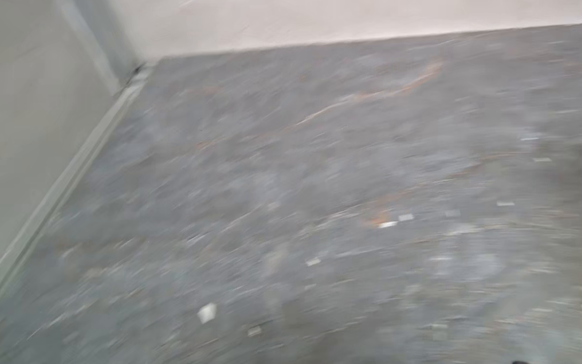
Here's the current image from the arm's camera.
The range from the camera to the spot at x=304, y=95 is 36.9cm.
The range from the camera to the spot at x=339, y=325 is 18.7cm.
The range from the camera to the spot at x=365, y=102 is 33.8cm.
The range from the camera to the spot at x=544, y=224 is 20.0cm.
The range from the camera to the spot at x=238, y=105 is 37.9cm.
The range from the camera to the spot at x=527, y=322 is 16.3cm.
